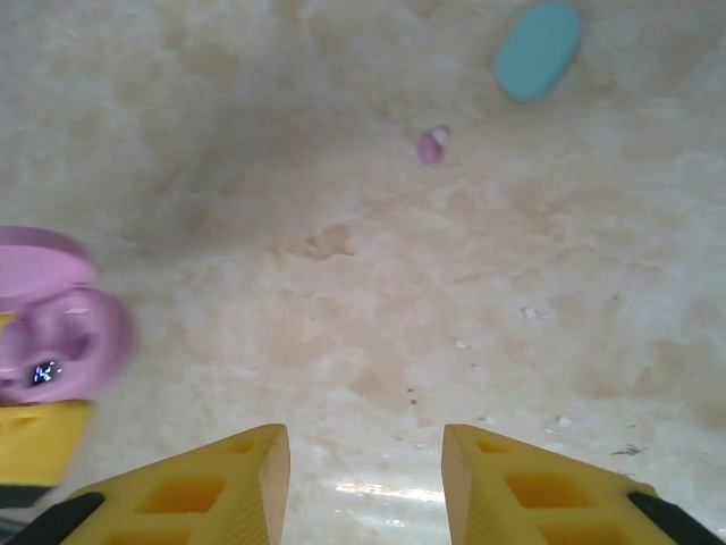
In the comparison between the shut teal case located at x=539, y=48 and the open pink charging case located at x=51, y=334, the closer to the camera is the open pink charging case.
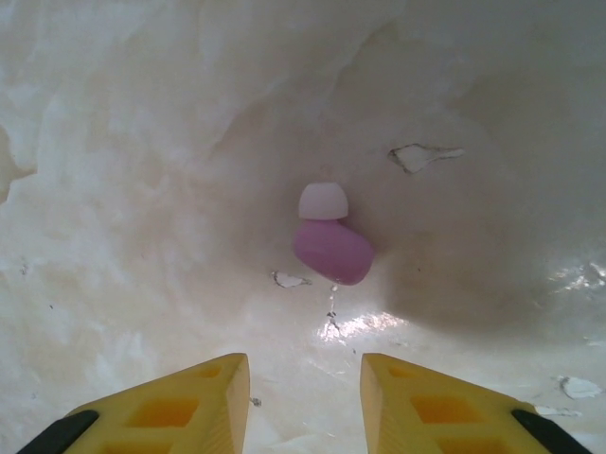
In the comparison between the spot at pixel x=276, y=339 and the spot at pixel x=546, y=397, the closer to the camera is the spot at pixel x=546, y=397.
